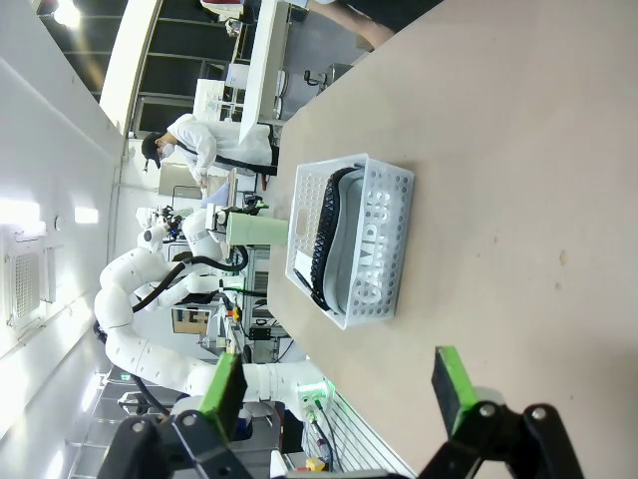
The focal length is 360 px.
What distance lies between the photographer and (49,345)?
2.533 m

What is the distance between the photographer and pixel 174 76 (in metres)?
4.844

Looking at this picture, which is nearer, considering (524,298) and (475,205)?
(524,298)

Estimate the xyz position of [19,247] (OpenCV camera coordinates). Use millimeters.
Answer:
(-2327, 0, 2114)

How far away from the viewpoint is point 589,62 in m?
0.199

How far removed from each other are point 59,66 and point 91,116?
1.076 metres

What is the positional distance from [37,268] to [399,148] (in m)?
3.236

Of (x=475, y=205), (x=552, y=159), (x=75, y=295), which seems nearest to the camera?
(x=552, y=159)

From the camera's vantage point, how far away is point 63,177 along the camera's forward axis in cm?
292.1

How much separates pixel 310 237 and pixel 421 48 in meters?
0.389

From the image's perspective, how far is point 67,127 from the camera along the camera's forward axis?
9.276 feet

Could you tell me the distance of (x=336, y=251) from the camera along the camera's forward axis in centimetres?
46.2

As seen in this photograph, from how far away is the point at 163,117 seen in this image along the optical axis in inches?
191.79

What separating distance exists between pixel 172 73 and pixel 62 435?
5072mm

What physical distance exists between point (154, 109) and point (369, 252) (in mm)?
5484

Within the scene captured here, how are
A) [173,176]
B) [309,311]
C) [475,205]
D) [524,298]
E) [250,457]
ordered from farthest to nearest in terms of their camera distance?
[173,176], [250,457], [309,311], [475,205], [524,298]

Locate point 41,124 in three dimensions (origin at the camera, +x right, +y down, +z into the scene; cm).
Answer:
(-235.7, -104.8, 228.5)

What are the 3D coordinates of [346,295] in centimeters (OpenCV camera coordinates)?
(3.4, 6.1, 45.5)

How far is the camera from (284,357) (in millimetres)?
2441

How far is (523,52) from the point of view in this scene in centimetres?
26.4

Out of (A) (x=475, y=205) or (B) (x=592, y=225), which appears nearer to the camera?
(B) (x=592, y=225)

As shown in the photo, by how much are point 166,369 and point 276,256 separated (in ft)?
1.526

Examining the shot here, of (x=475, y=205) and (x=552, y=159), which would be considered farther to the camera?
(x=475, y=205)
